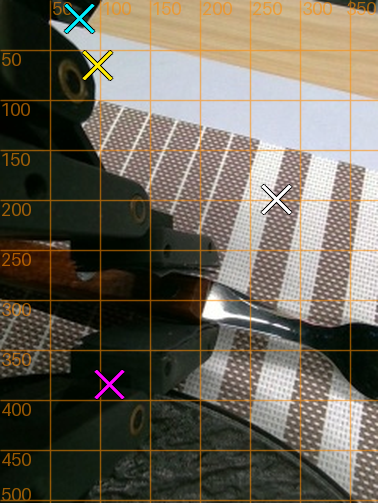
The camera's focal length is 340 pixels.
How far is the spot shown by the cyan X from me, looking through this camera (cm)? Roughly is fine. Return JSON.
{"estimate_cm": 110}
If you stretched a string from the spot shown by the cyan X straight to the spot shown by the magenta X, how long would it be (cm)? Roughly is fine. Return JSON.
{"estimate_cm": 131}
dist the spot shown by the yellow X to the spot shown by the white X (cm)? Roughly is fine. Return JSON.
{"estimate_cm": 11}
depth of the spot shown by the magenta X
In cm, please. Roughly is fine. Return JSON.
{"estimate_cm": 8}
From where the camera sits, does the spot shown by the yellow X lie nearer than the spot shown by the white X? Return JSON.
{"estimate": false}
